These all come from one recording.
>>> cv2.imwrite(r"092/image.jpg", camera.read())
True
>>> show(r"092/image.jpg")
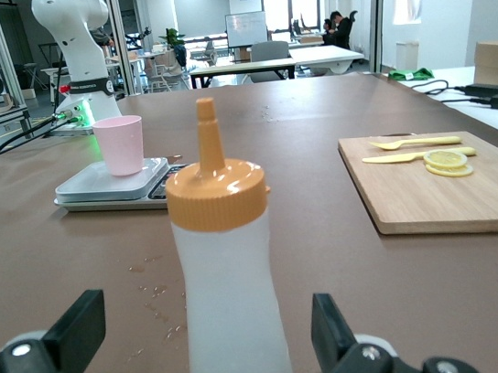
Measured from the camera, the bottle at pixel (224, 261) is 177mm away.
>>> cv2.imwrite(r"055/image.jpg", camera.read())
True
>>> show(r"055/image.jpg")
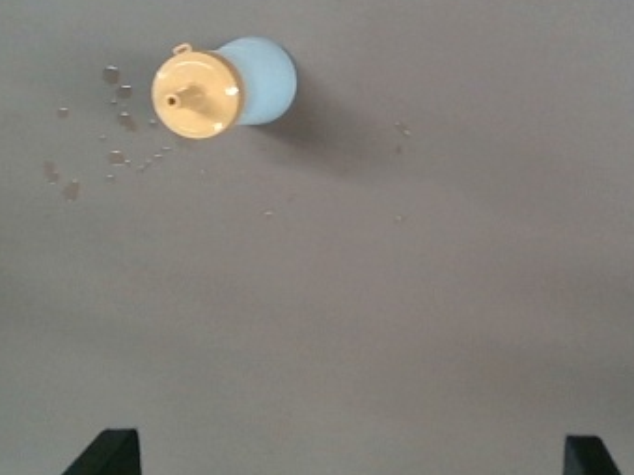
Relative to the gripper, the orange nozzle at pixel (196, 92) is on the left.
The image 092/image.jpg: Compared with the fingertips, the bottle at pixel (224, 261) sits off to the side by 6mm to the right.
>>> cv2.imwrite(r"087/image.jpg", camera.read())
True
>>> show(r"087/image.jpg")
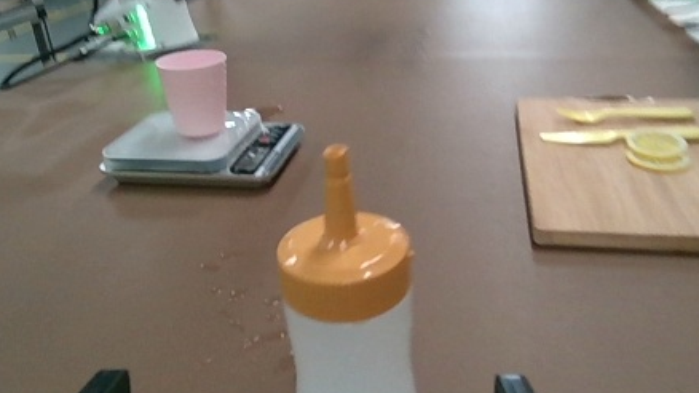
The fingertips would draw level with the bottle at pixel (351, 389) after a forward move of 77mm.
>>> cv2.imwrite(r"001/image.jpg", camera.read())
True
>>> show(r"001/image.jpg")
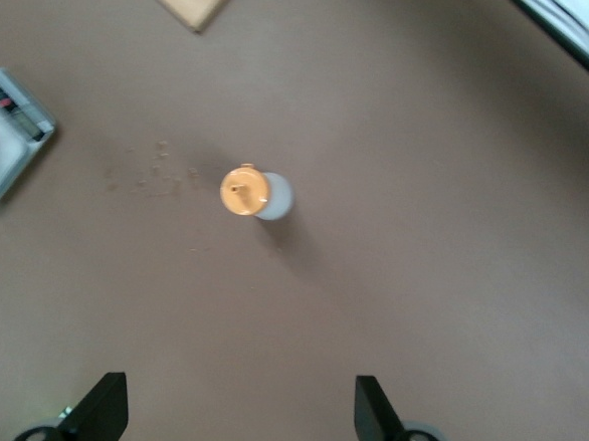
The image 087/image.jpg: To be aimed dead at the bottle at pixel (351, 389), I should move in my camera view down.
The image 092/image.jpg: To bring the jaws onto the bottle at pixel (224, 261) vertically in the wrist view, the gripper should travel 13mm up.
